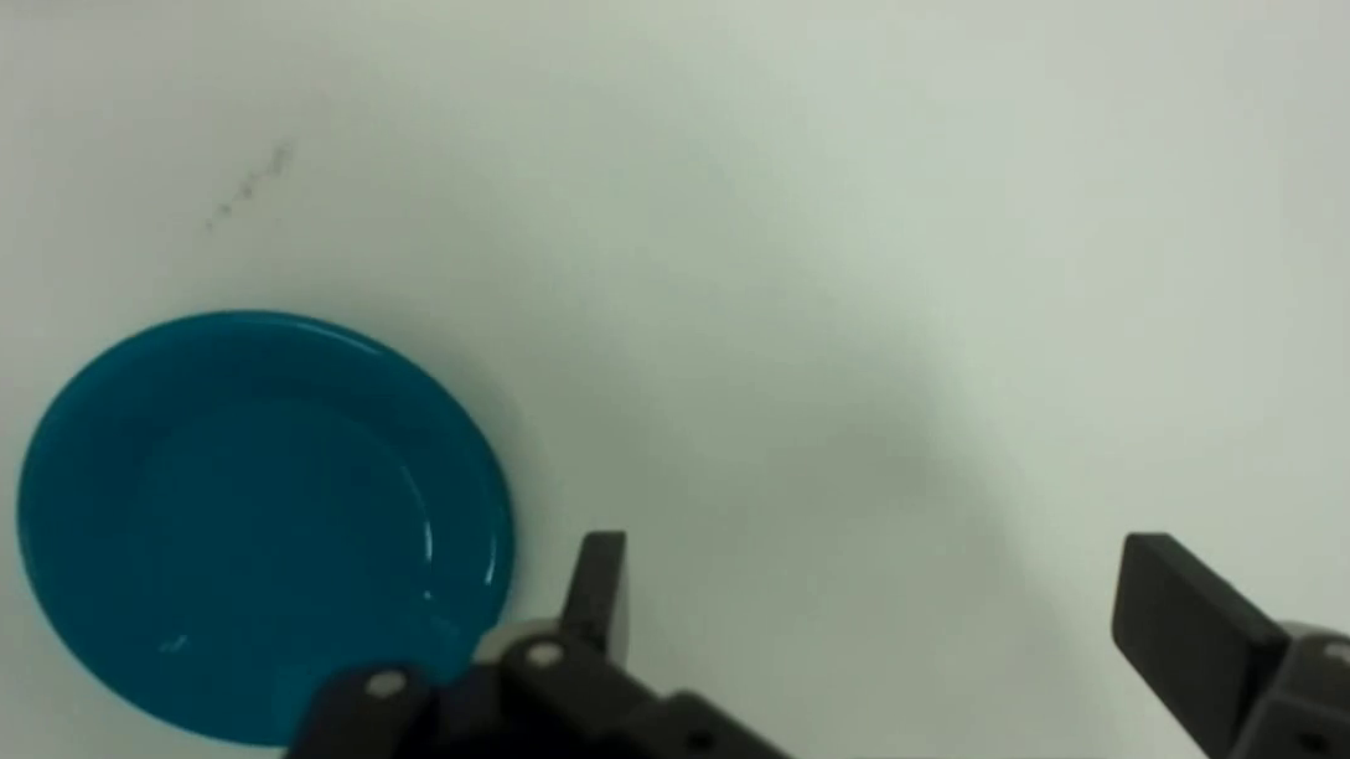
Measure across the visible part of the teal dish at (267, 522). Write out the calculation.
Real size ≈ 9.9 cm
Edge pixels: (42, 610), (478, 427)
Size in pixels = √((478 - 42)² + (610 - 427)²) = 473 px
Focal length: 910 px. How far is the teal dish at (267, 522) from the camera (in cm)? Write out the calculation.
Depth = focal length × real size / size in pixels = 910 × 9.9 / 473 = 19.0 cm
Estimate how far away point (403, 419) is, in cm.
18.9
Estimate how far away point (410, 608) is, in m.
0.20
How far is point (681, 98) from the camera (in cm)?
17.8
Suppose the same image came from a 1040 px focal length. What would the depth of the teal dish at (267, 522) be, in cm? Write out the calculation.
Depth = focal length × real size / size in pixels = 1040 × 9.9 / 473 = 21.8 cm
